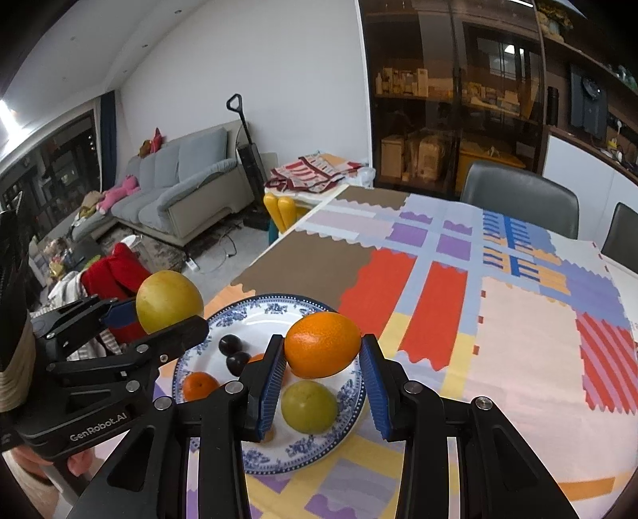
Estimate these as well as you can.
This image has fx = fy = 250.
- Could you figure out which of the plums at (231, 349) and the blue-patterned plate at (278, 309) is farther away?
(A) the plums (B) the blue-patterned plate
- (B) the blue-patterned plate
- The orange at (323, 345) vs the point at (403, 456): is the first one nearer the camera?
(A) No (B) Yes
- (B) Yes
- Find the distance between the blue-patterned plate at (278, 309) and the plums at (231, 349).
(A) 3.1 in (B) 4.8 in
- (A) 3.1 in
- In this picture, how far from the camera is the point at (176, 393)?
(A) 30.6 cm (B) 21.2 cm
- (B) 21.2 cm
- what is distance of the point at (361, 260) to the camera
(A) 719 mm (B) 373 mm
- (B) 373 mm
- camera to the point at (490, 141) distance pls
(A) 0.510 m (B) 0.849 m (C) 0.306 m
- (B) 0.849 m
